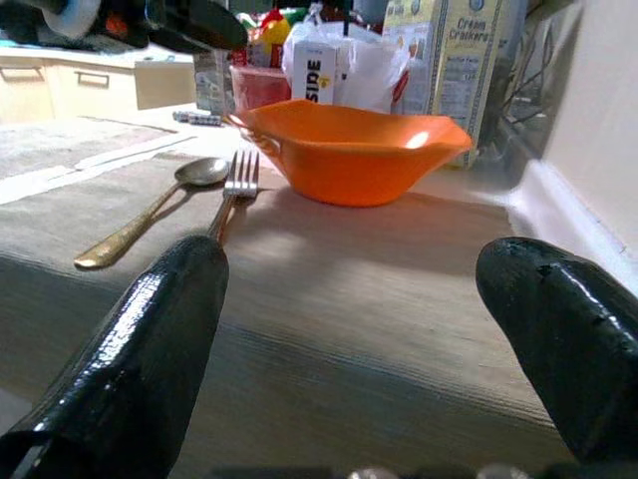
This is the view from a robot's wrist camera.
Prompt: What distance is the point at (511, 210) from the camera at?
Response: Close to 32.1 centimeters.

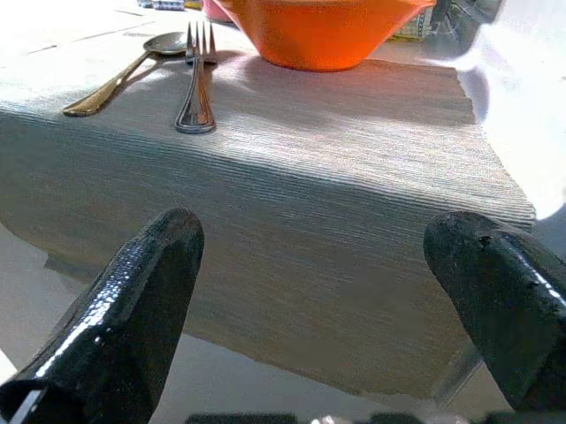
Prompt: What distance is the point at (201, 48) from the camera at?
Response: Close to 30.0 centimeters.

